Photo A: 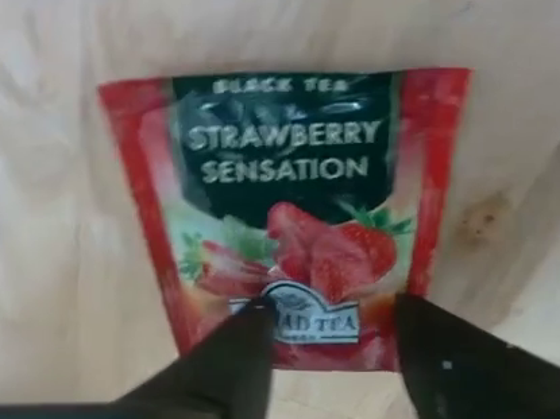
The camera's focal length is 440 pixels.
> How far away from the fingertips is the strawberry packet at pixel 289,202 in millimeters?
33 millimetres
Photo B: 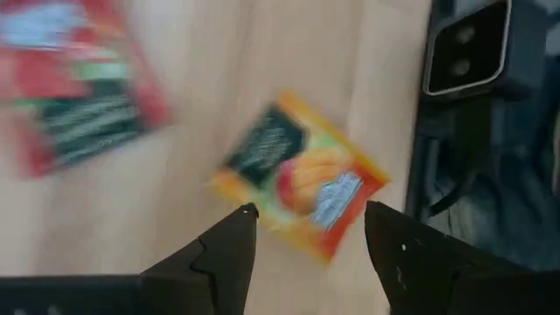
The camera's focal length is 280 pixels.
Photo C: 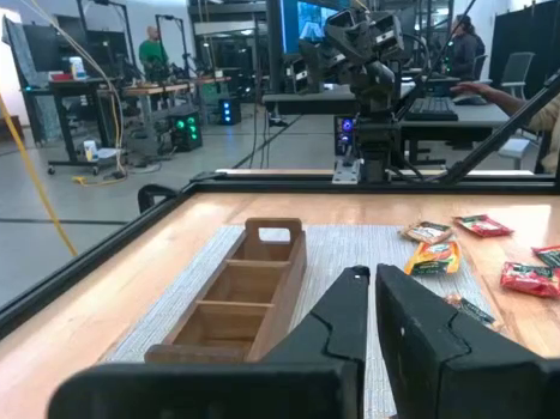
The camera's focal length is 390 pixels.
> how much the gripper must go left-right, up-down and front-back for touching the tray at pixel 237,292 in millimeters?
107 millimetres to the left, 165 millimetres down, 251 millimetres forward
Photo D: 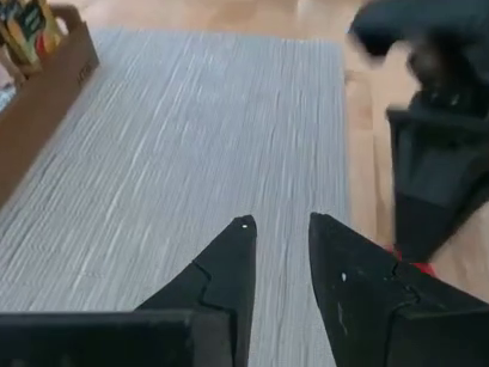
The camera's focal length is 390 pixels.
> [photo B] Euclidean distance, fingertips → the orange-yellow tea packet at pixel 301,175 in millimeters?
38 millimetres
